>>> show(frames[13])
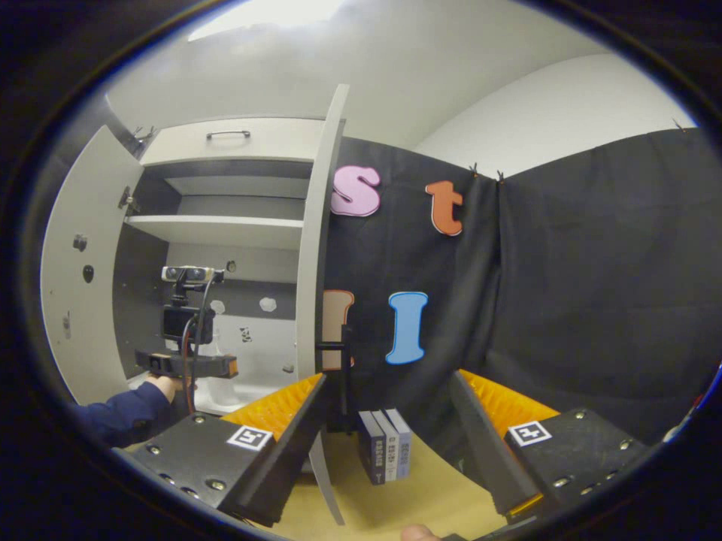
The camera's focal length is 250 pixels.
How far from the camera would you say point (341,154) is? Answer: 0.847 meters
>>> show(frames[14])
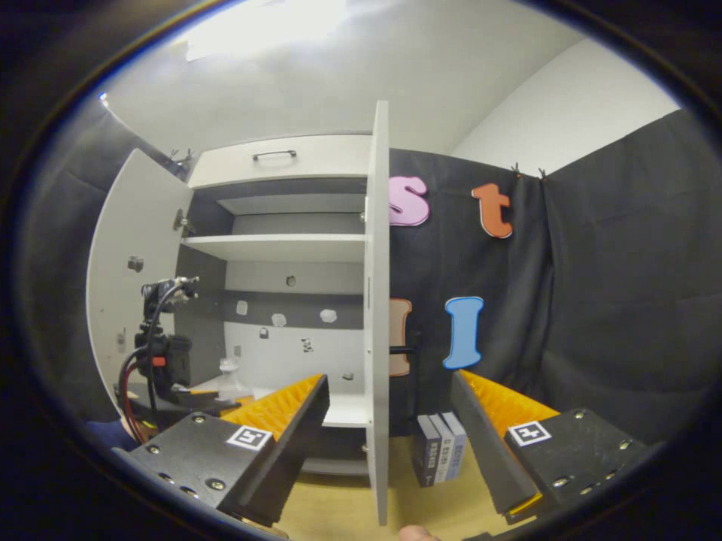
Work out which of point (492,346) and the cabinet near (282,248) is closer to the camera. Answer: The cabinet near (282,248)
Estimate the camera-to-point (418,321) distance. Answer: 0.729 meters
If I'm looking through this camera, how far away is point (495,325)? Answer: 0.709 meters
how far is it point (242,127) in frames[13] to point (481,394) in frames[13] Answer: 0.680 meters
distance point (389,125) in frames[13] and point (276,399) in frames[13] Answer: 2.494 meters
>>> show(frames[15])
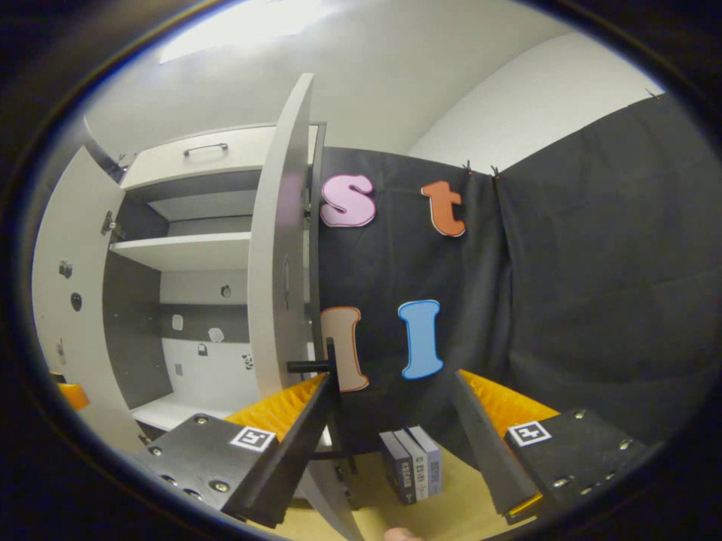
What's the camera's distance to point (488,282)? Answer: 0.722 meters
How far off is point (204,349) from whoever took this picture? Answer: 0.564 meters
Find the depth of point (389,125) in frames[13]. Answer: 1.940 meters
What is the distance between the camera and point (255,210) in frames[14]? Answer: 0.711 meters
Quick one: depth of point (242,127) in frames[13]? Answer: 0.438 meters
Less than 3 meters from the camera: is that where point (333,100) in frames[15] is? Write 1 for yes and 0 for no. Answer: 1
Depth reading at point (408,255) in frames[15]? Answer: 0.748 meters
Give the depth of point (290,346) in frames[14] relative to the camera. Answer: 0.719 meters
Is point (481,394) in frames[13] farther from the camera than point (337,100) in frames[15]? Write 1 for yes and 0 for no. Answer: 0
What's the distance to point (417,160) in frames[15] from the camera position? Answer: 0.911 meters
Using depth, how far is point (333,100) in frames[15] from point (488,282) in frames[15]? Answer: 1.907 meters
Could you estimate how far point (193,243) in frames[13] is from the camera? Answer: 0.593 meters
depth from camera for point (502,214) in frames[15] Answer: 0.829 meters
